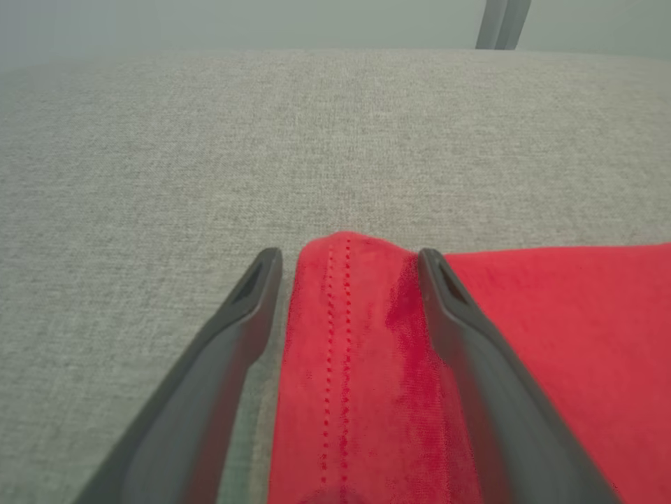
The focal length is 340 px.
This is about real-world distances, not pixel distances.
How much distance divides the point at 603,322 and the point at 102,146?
0.222 m

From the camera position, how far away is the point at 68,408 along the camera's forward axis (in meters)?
0.094

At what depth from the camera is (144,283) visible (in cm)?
11.7

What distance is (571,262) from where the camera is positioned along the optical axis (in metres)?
0.110

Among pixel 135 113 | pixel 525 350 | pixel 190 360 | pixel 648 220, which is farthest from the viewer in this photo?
pixel 135 113

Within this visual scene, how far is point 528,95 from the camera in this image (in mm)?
182

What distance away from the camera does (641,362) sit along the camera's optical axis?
3.62 inches

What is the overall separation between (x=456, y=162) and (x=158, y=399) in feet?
0.453

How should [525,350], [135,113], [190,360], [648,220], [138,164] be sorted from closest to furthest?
[190,360] → [525,350] → [648,220] → [138,164] → [135,113]

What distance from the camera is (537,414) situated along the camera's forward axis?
59 mm

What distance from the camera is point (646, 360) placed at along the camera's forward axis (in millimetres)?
92

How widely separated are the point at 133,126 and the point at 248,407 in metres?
0.162

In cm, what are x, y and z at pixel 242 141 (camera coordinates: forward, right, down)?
(16.4, -4.5, -5.5)

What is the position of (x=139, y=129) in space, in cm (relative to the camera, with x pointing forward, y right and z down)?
(17.6, -10.2, -6.4)

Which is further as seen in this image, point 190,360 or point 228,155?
point 228,155

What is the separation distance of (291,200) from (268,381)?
0.230ft

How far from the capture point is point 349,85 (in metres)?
0.197

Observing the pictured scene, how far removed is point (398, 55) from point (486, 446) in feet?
0.767

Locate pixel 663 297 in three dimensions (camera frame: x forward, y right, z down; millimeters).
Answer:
(102, 103, 15)

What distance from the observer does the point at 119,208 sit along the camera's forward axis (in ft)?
0.458

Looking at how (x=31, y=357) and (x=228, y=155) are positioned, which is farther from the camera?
(x=228, y=155)

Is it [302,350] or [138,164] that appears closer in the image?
[302,350]

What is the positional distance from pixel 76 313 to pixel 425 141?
0.504 feet
